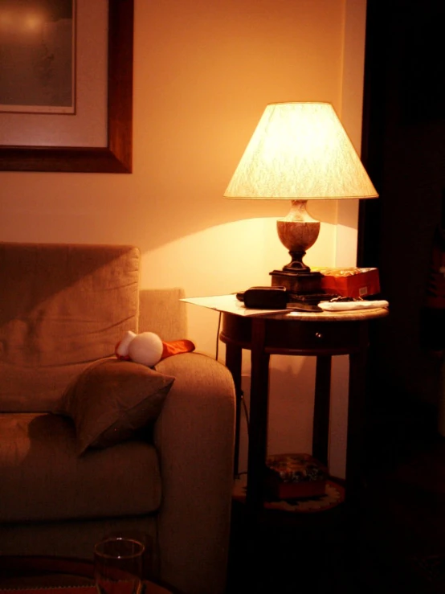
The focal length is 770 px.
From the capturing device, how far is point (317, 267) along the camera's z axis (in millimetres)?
2514

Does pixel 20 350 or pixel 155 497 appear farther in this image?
pixel 20 350

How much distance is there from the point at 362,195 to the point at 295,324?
0.41 meters

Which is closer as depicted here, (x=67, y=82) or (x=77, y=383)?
(x=77, y=383)

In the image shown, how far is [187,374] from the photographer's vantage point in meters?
1.87

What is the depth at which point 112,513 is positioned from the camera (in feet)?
5.70

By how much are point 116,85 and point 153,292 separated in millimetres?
711

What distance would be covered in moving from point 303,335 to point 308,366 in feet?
2.31

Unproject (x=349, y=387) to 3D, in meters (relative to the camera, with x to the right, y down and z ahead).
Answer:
(0.36, 0.25, 2.17)

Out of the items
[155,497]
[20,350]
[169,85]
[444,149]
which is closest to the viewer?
[155,497]

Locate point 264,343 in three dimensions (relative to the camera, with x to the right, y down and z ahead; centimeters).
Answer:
(11, 13, 210)

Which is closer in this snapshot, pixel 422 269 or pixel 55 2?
pixel 55 2

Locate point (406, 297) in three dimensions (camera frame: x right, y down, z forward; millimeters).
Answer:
(1007, 4, 4230)

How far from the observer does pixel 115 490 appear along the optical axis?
173cm

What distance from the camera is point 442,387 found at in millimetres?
3385

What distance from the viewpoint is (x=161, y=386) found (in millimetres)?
1792

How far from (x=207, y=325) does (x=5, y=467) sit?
1126 millimetres

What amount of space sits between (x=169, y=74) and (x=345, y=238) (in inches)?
32.4

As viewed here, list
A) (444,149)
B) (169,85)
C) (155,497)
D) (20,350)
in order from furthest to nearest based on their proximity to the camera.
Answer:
(444,149)
(169,85)
(20,350)
(155,497)

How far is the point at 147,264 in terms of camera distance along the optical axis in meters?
2.66

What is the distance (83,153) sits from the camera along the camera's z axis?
257 centimetres

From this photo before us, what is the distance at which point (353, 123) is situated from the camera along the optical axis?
2664 millimetres

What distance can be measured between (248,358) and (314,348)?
2.21 feet
